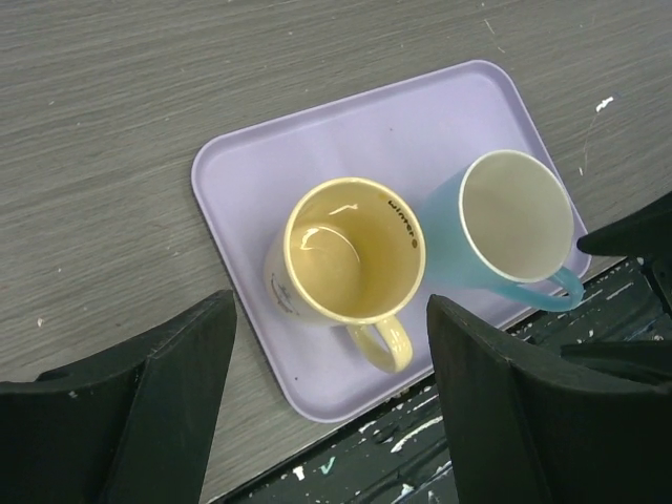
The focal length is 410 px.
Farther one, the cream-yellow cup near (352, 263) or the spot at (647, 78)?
the spot at (647, 78)
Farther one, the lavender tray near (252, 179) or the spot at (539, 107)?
the spot at (539, 107)
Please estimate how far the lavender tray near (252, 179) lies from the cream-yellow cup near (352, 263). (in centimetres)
9.8 cm
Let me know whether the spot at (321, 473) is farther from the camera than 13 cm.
yep
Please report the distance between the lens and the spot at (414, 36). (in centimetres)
37.7 cm
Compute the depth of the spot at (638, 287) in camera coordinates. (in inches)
15.7 in
